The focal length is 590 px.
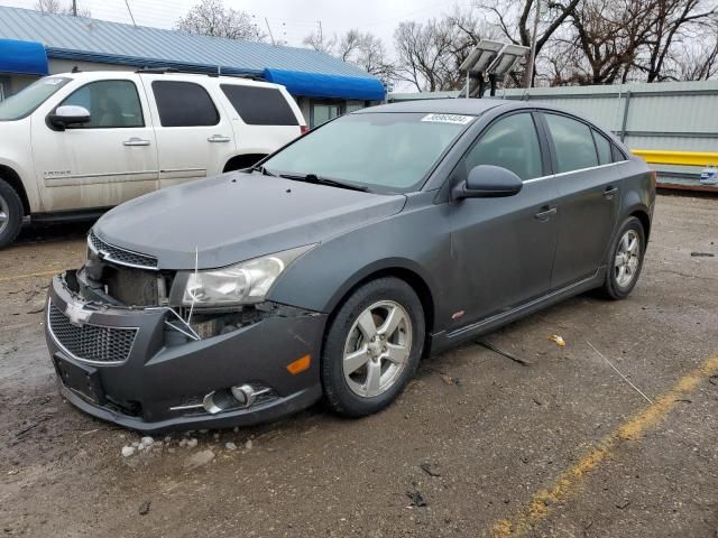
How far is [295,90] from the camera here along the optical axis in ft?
55.5

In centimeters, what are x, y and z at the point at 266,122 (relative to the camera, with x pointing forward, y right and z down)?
(762, -120, -191)

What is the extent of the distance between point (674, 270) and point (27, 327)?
6.10 metres

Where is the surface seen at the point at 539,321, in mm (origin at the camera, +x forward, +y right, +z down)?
(4543, 1396, 405)

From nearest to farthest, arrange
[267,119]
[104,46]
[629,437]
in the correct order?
[629,437], [267,119], [104,46]

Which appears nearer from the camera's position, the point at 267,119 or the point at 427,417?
the point at 427,417

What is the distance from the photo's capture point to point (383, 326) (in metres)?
2.98

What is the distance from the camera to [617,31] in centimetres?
3180

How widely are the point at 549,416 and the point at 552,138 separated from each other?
203 cm

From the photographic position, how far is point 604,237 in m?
4.50

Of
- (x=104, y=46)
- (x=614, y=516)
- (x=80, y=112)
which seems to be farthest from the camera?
(x=104, y=46)

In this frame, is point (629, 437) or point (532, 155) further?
point (532, 155)

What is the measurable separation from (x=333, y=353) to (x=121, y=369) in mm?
923

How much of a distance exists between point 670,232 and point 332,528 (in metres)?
8.03

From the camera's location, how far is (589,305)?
16.2 ft

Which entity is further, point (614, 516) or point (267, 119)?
point (267, 119)

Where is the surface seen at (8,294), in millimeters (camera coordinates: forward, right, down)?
(4887, -2924, 211)

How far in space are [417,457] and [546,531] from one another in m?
0.65

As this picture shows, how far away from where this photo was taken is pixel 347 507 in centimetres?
236

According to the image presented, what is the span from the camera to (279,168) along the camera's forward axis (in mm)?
3967

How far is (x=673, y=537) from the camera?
2240 millimetres

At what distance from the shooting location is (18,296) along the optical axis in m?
4.84

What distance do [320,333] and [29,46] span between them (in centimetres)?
1311
